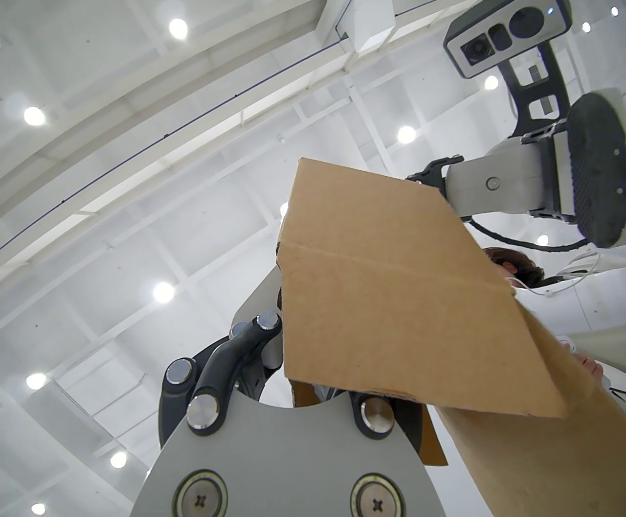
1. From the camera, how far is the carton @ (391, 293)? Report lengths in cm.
7.5 cm
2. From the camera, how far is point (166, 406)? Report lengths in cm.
6.8 cm
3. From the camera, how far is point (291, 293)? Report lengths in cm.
7.1 cm
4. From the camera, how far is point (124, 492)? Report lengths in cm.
370.3 cm
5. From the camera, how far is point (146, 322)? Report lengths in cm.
391.7 cm
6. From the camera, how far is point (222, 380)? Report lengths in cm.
6.9 cm
